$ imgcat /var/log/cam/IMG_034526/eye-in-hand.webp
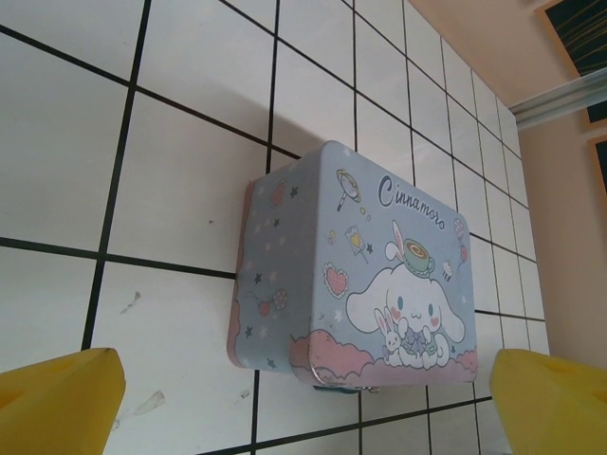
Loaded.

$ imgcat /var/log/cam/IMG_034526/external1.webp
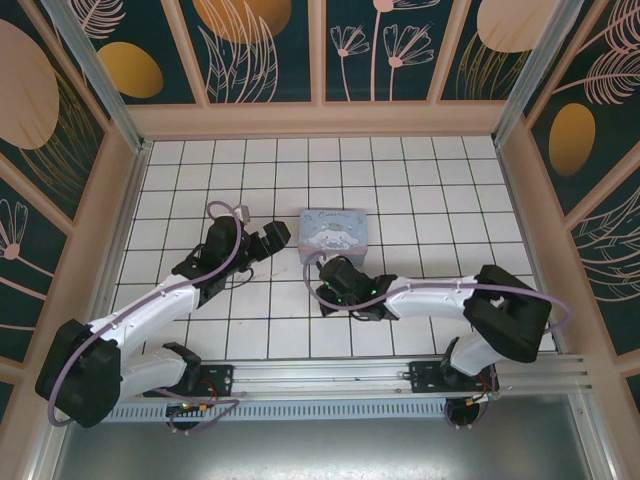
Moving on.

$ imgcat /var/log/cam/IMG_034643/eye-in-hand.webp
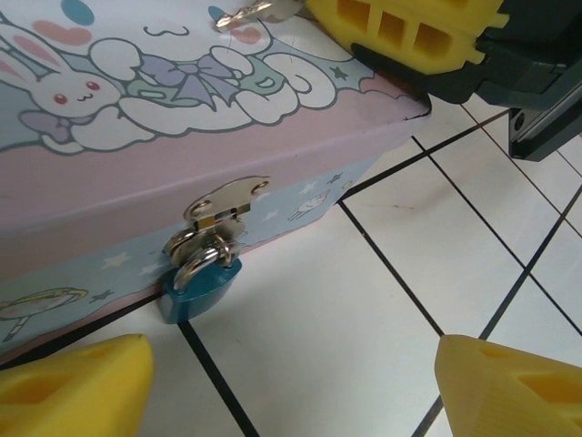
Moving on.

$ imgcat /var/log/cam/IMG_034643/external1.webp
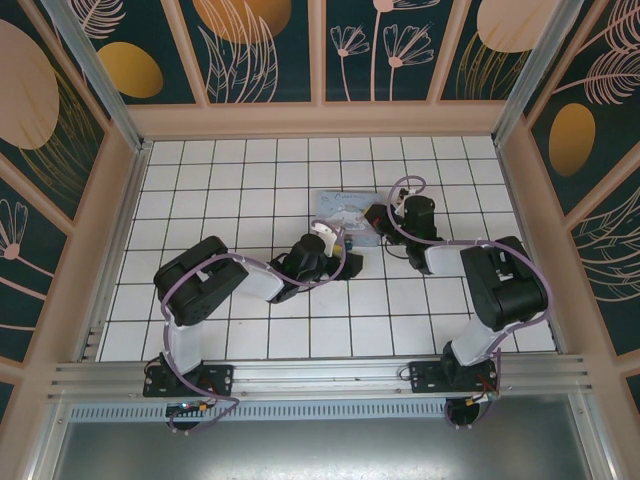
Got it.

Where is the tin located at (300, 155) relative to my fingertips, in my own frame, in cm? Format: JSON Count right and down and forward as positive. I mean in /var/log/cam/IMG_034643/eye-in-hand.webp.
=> {"right_cm": 0.1, "down_cm": -4.9, "forward_cm": 1.2}
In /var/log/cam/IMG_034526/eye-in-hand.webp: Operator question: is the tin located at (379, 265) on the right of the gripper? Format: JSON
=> {"estimate": true}
